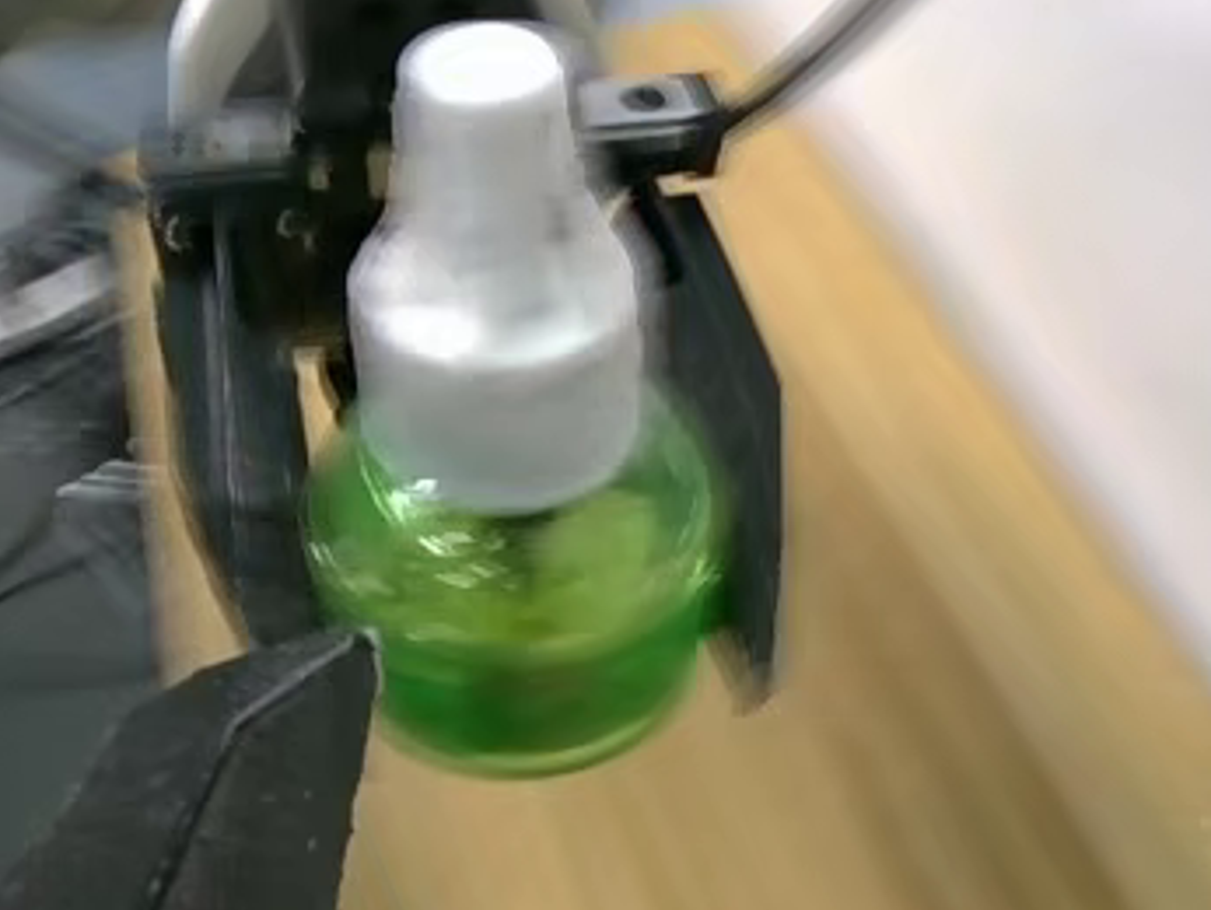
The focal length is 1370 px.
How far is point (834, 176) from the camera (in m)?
0.586
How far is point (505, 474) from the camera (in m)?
0.138
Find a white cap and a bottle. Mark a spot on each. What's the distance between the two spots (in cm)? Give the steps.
White cap: pixel (498, 292), depth ~ 12.7 cm
Bottle: pixel (512, 502), depth ~ 14.1 cm
Gap across the image ~ 1.9 cm
Depth gap = 14.1 - 12.7 = 1.4 cm
Straight-line distance = sqrt(gap across the image**2 + depth gap**2) = sqrt(1.9**2 + 1.4**2) = 2.4 cm
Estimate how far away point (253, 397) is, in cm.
16.4
